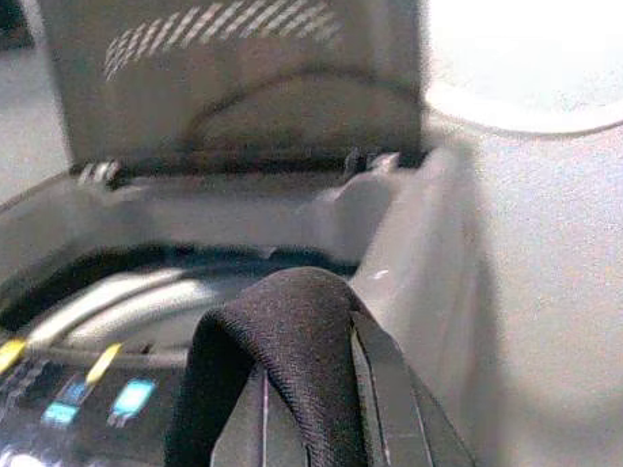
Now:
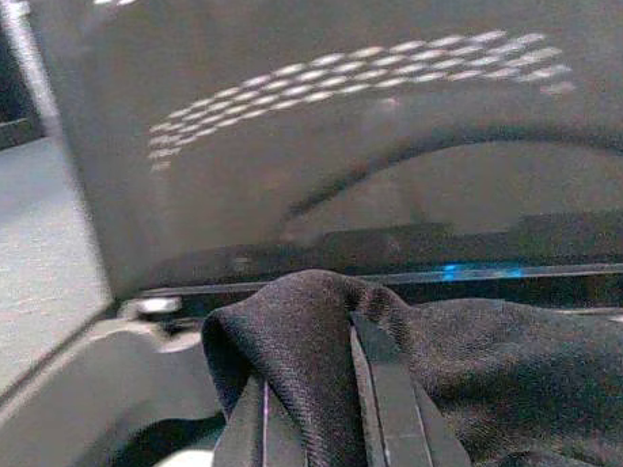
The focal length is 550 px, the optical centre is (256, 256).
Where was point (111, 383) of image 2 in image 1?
[66, 221]
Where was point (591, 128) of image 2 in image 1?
[355, 66]
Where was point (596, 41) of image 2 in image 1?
[355, 15]
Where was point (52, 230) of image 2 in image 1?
[31, 123]
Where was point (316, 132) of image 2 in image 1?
[211, 56]
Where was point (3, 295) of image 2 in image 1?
out of view
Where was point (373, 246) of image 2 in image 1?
[243, 136]
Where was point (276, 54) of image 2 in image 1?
[188, 3]
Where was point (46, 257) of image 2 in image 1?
[26, 143]
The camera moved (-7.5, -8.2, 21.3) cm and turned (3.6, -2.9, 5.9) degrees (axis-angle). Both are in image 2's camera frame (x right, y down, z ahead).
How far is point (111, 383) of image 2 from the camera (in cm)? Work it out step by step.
Same point in image 1: (66, 221)
Lens distortion: small
With the camera's turn undone = (66, 221) rotated by (-3.6, 2.9, -5.9) degrees = (96, 274)
Parallax in y = 274 - 383 = -109 px
Pixels from centre = 274 - 256 = 18 px
Depth = (focal length * move down - pixels from centre * move ahead) / parallax = (550 * (-8.2) - 18 * 21.3) / (-109) = (-4510 - 383.4) / (-109) = -4893.4 / (-109) = 44.9 cm
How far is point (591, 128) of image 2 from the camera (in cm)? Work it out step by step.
Same point in image 1: (355, 66)
Lens distortion: small
With the camera's turn undone = (355, 66) rotated by (-3.6, 2.9, -5.9) degrees = (364, 92)
Parallax in x = 364 - 591 = -227 px
Pixels from centre = 364 - 256 = 108 px
Depth = (focal length * move right - pixels from centre * move ahead) / parallax = (550 * (-7.5) - 108 * 21.3) / (-227) = (-4125 - 2300.4) / (-227) = -6425.4 / (-227) = 28.3 cm
